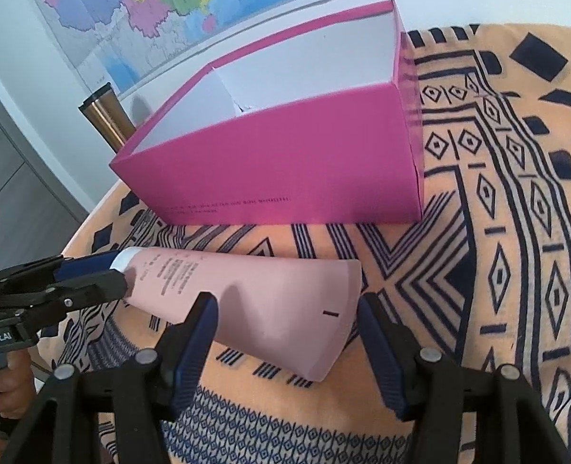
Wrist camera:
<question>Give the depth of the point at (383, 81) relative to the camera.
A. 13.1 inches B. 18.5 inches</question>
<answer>A. 13.1 inches</answer>
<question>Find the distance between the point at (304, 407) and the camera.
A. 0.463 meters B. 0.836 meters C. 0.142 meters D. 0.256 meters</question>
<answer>C. 0.142 meters</answer>
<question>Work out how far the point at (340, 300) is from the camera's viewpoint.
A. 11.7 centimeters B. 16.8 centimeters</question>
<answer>A. 11.7 centimeters</answer>
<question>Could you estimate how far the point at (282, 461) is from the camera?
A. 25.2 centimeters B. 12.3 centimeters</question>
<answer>B. 12.3 centimeters</answer>
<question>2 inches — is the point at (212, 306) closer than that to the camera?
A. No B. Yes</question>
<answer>A. No</answer>
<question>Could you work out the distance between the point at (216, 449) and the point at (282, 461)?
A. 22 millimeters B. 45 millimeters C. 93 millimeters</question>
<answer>B. 45 millimeters</answer>
